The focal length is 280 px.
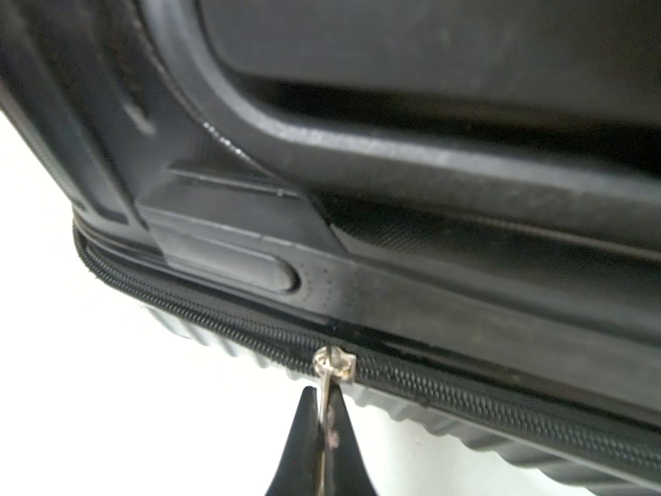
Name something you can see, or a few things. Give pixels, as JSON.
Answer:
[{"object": "zipper track", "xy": [470, 394]}]

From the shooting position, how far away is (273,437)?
0.166 metres

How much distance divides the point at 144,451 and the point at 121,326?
0.087m

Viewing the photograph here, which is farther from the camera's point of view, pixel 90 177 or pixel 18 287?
pixel 18 287

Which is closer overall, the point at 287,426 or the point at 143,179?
the point at 143,179

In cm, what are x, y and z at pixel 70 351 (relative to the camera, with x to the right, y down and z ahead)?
(-18.7, 6.9, 18.5)

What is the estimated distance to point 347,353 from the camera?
0.097m

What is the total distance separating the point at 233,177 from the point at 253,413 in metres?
0.160

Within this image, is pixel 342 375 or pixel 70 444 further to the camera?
pixel 70 444

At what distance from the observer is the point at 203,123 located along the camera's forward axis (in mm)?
56

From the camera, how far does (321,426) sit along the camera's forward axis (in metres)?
0.079

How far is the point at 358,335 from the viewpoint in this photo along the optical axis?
100 millimetres

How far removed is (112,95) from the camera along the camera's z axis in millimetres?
56

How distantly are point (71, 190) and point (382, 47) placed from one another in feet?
0.309

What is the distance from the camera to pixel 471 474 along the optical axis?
165 mm

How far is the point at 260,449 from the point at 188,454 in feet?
0.138

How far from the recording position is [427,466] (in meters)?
0.166

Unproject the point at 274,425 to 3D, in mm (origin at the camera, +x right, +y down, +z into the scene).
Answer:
(-35, 102, 170)
